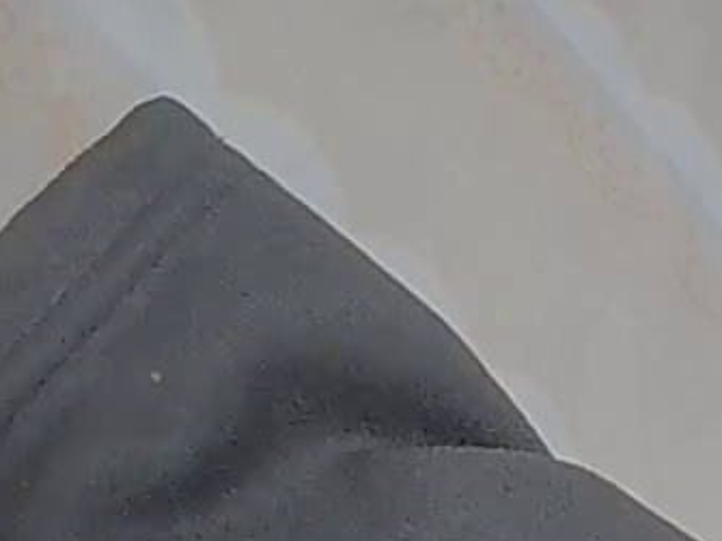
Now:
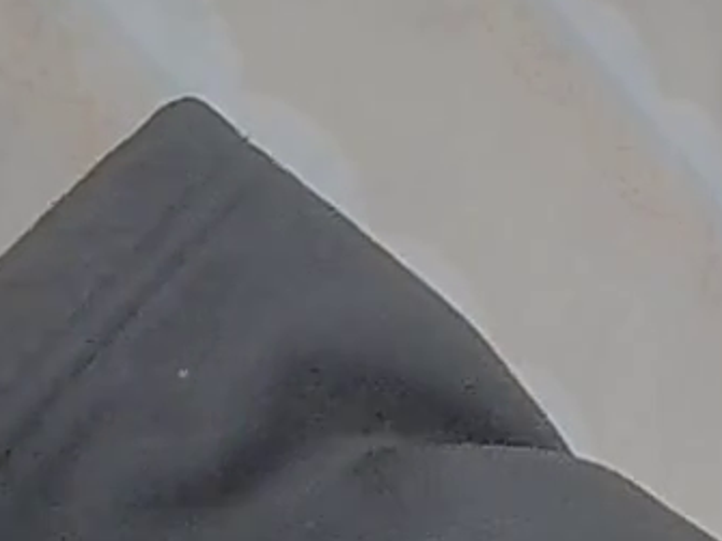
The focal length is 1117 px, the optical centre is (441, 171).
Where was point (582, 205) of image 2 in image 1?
[562, 205]
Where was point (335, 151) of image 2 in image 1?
[312, 151]
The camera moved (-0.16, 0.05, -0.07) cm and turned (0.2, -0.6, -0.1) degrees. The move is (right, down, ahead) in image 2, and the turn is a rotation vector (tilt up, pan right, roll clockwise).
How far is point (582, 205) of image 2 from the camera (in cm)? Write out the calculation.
Match in image 1: (562, 205)
Lens distortion: small
With the camera's turn undone = (562, 205) rotated by (-0.2, 0.6, 0.1) degrees = (574, 209)
Shift in x = 574 − 582 = -8 px, too small to triangulate
Depth by eye ≈ 19.8 cm
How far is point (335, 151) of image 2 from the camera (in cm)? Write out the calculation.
Match in image 1: (312, 151)
Lens distortion: small
With the camera's turn undone = (312, 151) rotated by (-0.2, 0.6, 0.1) degrees = (324, 155)
Shift in x = 324 − 335 = -11 px
Pixels from centre = 324 − 441 = -117 px
Depth = (focal length × move right − pixels from centre × move ahead) ÷ shift = (1117 × (-0.16) − (-117) × (-0.07)) ÷ (-11) = (-178.72 − 8.19) ÷ (-11) = -186.91 ÷ (-11) = 17.0 cm
